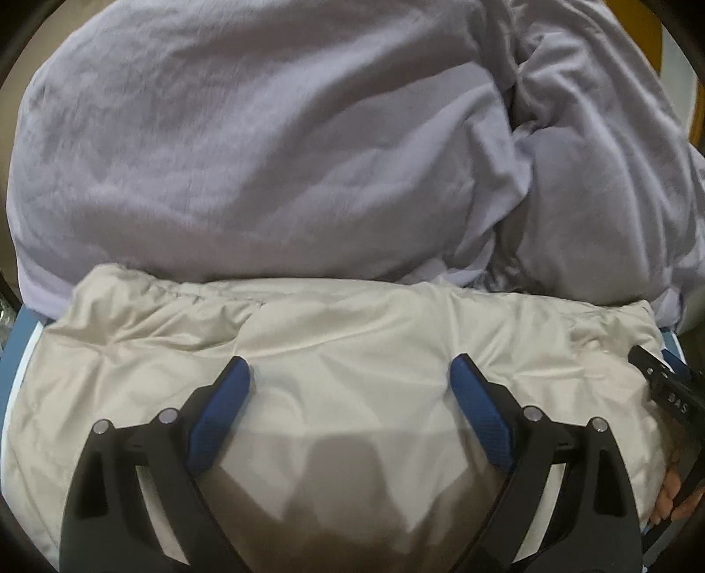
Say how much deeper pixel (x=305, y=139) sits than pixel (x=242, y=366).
2.4 centimetres
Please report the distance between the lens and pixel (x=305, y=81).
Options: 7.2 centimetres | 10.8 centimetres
10.8 centimetres
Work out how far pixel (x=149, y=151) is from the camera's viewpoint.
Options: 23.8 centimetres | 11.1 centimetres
11.1 centimetres
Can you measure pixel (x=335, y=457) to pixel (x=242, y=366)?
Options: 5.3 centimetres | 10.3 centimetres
5.3 centimetres
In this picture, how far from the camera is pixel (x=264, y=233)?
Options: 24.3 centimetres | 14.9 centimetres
14.9 centimetres
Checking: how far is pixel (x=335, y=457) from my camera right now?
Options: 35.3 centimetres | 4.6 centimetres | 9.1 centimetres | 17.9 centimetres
9.1 centimetres
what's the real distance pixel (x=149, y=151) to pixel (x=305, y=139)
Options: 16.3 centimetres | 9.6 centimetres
9.6 centimetres
